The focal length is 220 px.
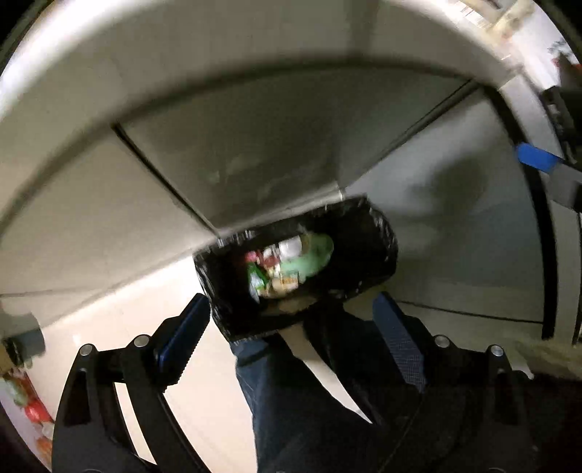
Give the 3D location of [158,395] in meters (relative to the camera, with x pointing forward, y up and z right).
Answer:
(0.046, -0.048, -0.040)

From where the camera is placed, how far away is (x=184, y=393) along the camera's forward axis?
58.7cm

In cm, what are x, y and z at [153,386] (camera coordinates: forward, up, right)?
(4.8, -4.7, -4.3)

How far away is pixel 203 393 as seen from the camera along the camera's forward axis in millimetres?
605

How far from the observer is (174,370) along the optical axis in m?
0.07

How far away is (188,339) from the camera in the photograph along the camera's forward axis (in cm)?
8.4

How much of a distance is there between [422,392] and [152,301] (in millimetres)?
828

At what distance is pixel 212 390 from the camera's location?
2.013 ft

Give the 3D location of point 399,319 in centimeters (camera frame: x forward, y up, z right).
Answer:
(8.5, -3.6, 4.7)

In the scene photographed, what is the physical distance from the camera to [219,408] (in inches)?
23.86

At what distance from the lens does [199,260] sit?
40.1 centimetres

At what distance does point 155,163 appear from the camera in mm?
129

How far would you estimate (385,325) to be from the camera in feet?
0.32
